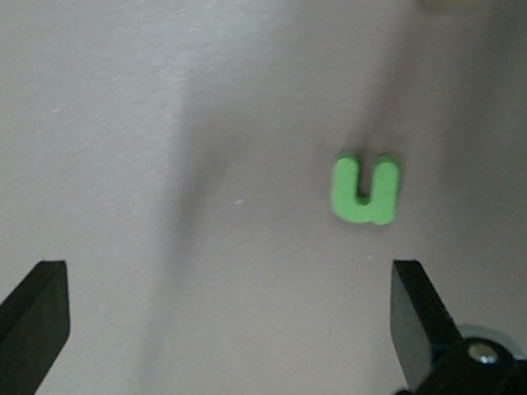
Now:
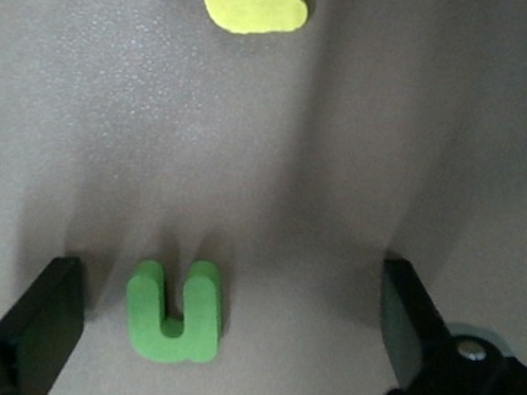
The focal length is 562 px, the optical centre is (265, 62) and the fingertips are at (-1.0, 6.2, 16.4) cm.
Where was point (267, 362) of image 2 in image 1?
[426, 230]
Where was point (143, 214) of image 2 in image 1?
[345, 118]
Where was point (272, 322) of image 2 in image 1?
[432, 202]
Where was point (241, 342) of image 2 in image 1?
[408, 215]
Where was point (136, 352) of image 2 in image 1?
[336, 212]
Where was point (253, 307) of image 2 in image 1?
[421, 191]
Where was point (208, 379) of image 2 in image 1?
[380, 240]
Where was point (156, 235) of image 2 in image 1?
[353, 135]
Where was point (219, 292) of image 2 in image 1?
[399, 176]
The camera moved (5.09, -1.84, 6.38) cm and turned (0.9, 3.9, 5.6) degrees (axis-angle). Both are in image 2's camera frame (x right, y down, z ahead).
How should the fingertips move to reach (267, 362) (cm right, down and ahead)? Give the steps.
Same point in image 1: (426, 230)
Lens distortion: small
With the camera's turn undone = (426, 230) rotated by (-0.9, -3.9, -5.6) degrees = (402, 222)
Parallax in y = 222 - 362 = -140 px
Pixels from centre = 222 - 62 = 160 px
Depth = (focal length * move down - pixels from centre * move ahead) / parallax = (562 * (-1.84) - 160 * 6.38) / (-140) = (-1034.08 - 1020.8) / (-140) = -2054.88 / (-140) = 14.7 cm
Right of the camera = (x - centre x) * depth / focal length = (267 - 265) * 14.7 / 562 = 0.1 cm
Down from the camera = (y - centre y) * depth / focal length = (362 - 62) * 14.7 / 562 = 7.8 cm
From the fingertips = (right, down, depth) - fingertips = (0.1, 7.8, 14.7) - (-1.0, 6.2, 16.4) = (1.1, 1.6, -1.7) cm
Between the fingers? maybe
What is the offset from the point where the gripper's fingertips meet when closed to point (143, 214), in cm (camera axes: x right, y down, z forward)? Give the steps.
Same point in image 1: (345, 118)
Lens distortion: small
With the camera's turn undone = (345, 118) rotated by (-0.9, -3.9, -5.6) degrees = (312, 120)
Parallax in x = 312 - 143 = 169 px
Pixels from centre = 312 - 265 = 47 px
Depth = (focal length * move right - pixels from centre * move ahead) / parallax = (562 * 5.09 - 47 * 6.38) / 169 = (2860.58 - 299.86) / 169 = 2560.72 / 169 = 15.2 cm
Right of the camera = (x - centre x) * depth / focal length = (143 - 265) * 15.2 / 562 = -3.3 cm
Down from the camera = (y - centre y) * depth / focal length = (214 - 62) * 15.2 / 562 = 4.1 cm
From the fingertips = (right, down, depth) - fingertips = (-3.3, 4.1, 15.2) - (-1.0, 6.2, 16.4) = (-2.3, -2.1, -1.2) cm
Between the fingers? no
